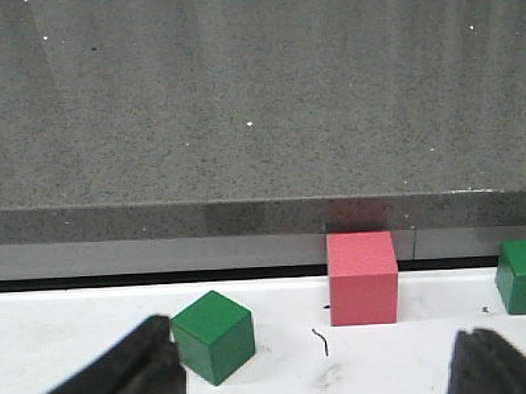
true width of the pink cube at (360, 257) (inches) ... 2.3
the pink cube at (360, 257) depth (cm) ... 56.6
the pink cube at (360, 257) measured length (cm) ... 8.0
